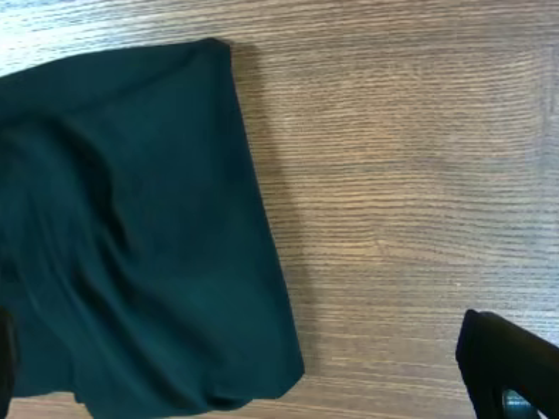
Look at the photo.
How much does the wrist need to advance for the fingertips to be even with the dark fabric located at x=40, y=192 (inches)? 6.1
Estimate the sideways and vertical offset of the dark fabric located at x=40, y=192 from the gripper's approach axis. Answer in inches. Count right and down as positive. [-4.6, 2.0]
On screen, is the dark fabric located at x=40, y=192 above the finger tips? yes
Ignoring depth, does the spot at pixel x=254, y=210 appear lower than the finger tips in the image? no
